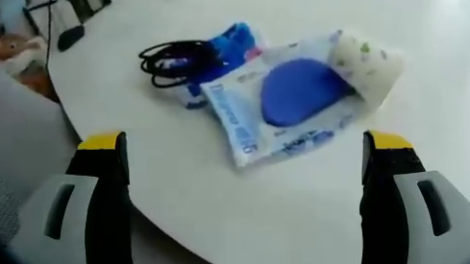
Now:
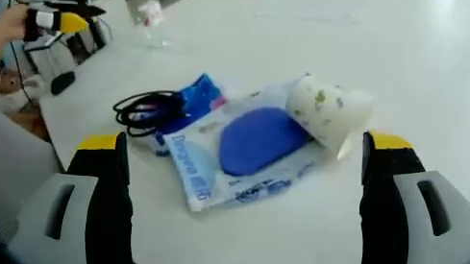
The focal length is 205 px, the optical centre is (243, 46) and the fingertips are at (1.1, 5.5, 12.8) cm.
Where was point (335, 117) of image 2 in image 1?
[379, 67]
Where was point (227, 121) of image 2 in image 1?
[267, 71]
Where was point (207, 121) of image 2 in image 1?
[245, 70]
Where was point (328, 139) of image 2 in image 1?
[371, 90]
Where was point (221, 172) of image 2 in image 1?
[264, 123]
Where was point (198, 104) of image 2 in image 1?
[232, 53]
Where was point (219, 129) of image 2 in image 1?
[259, 78]
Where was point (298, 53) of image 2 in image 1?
[325, 12]
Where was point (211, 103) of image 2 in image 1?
[246, 53]
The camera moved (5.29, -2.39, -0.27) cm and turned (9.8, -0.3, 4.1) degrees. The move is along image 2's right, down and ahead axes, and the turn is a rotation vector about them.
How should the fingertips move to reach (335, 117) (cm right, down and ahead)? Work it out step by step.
Same point in image 1: (379, 67)
Lens distortion: too large to triangulate
Depth by eye ≈ 16.1 cm
Right of the camera ≈ 8.1 cm
Down from the camera ≈ 6.3 cm
Offset = (right, down, depth) - fingertips = (8.1, 6.3, 16.1) - (1.1, 5.5, 12.8) = (7.0, 0.8, 3.3) cm
If I closed now, would that point be between the fingertips? no
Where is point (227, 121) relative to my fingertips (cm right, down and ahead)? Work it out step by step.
Same point in image 1: (267, 71)
Lens distortion: small
With the camera's turn undone = (267, 71) rotated by (-9.8, 0.3, -4.1) degrees = (272, 106)
Disparity in x = 272 - 227 = 45 px
Pixels from centre = 272 - 243 = 29 px
Depth = (focal length · move right - pixels from centre · move ahead) / disparity = (205 · 5.29 - 29 · (-0.27)) / 45 = (1084.45 - (-7.83)) / 45 = 1092.28 / 45 = 24.3 cm
Right of the camera ≈ -2.0 cm
Down from the camera ≈ 9.3 cm
Offset = (right, down, depth) - fingertips = (-2.0, 9.3, 24.3) - (1.1, 5.5, 12.8) = (-3.1, 3.8, 11.5) cm
If I closed now, would that point be between the fingertips? no
